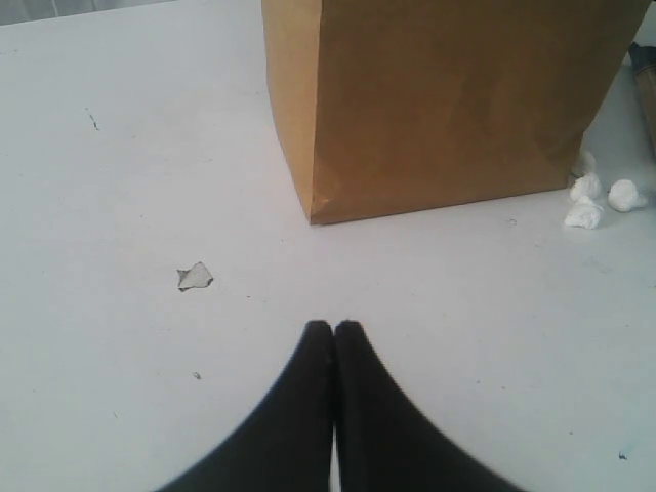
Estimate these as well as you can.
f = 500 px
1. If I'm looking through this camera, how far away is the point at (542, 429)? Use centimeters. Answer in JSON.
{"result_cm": 24.7}
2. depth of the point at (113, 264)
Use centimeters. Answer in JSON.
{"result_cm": 31.8}
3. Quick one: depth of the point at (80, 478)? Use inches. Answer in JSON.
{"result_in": 8.7}
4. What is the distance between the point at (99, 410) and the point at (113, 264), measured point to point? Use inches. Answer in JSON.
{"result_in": 3.9}
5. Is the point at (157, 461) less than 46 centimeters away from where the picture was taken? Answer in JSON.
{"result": true}
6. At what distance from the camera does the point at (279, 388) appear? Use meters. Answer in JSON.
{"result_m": 0.086}
